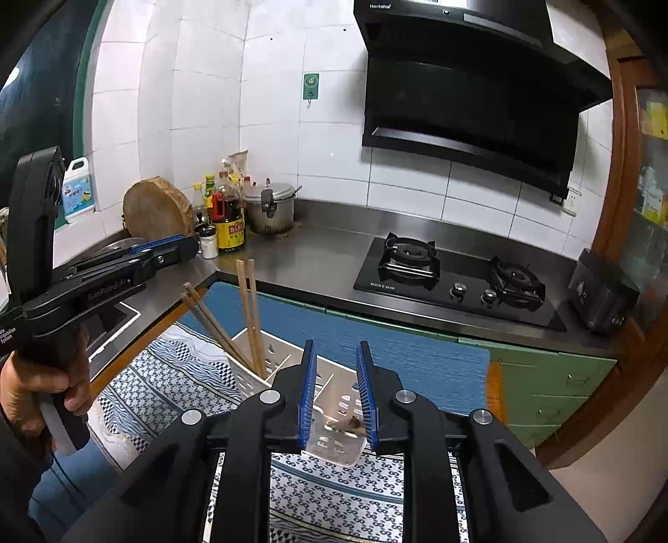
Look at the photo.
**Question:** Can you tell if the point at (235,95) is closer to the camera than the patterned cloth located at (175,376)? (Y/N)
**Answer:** N

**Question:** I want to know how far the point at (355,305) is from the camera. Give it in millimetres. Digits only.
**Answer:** 682

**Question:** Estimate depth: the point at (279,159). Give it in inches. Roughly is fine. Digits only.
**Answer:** 42

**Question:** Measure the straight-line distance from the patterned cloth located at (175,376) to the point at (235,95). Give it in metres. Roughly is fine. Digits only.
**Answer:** 1.19

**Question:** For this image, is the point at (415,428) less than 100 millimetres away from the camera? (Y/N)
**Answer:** Y

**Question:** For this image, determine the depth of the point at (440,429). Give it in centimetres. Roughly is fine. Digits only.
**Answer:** 6

